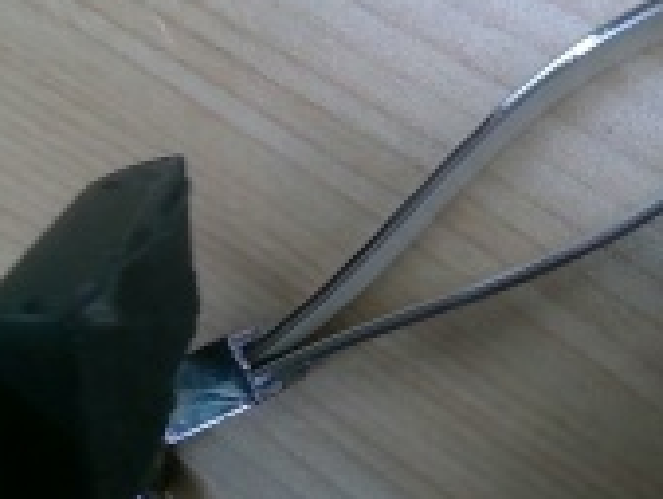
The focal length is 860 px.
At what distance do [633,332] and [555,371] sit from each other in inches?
0.43

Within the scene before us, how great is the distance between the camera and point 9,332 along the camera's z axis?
0.067 meters

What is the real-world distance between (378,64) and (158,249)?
0.151 ft

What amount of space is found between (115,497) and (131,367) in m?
0.011

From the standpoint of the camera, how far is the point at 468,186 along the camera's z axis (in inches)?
4.36

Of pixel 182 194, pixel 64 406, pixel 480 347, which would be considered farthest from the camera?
pixel 480 347

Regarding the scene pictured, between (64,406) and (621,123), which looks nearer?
(64,406)

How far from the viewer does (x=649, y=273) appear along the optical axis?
0.345 feet

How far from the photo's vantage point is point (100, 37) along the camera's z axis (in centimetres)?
12.3

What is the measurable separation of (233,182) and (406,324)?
0.101ft

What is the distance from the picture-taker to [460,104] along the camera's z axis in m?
0.111

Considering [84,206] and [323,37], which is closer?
[84,206]

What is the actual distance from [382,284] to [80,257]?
0.156ft

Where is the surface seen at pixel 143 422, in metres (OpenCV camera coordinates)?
(-0.017, 0.015, 0.080)

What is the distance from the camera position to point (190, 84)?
0.394 feet

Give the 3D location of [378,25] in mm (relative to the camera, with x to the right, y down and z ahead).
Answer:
(6, -30, 114)

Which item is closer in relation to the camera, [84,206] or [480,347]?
[84,206]

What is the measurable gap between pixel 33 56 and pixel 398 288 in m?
0.064

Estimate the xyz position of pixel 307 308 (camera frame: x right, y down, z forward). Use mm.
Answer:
(-3, 8, 114)

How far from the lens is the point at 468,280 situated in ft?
0.363

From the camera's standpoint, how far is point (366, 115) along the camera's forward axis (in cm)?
11.4

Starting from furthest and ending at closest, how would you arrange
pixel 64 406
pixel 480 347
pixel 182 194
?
1. pixel 480 347
2. pixel 182 194
3. pixel 64 406

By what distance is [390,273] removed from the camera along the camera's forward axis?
0.113 meters
